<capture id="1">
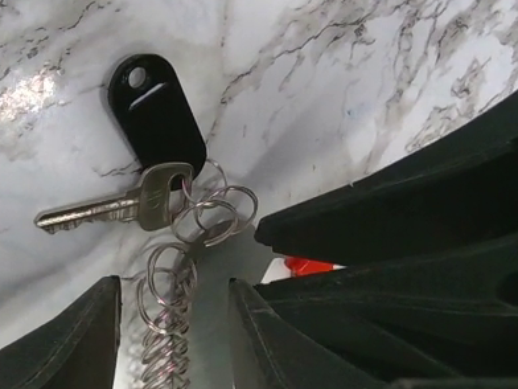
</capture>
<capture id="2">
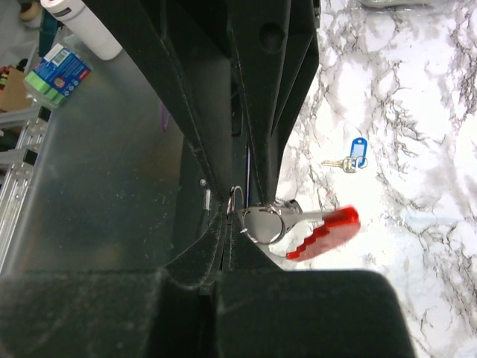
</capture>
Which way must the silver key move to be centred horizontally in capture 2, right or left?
left

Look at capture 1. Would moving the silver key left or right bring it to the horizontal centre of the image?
right

